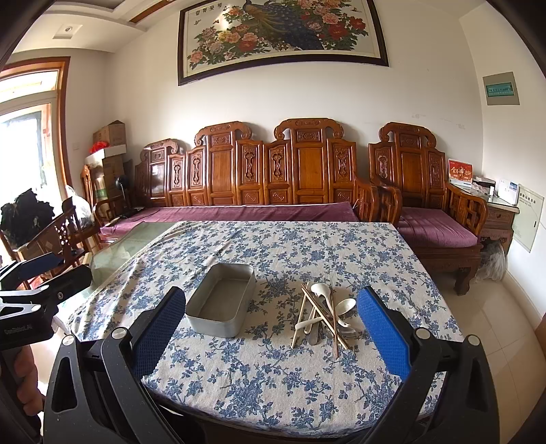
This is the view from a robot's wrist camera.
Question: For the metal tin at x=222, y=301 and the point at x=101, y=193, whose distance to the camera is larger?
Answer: the point at x=101, y=193

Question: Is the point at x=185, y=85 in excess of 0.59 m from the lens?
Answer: yes

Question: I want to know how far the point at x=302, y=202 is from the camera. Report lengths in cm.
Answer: 155.5 cm

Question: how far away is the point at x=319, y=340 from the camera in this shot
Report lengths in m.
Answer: 0.377 m

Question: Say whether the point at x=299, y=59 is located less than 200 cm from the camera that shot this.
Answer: yes

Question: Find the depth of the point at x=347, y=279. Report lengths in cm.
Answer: 54.7 cm

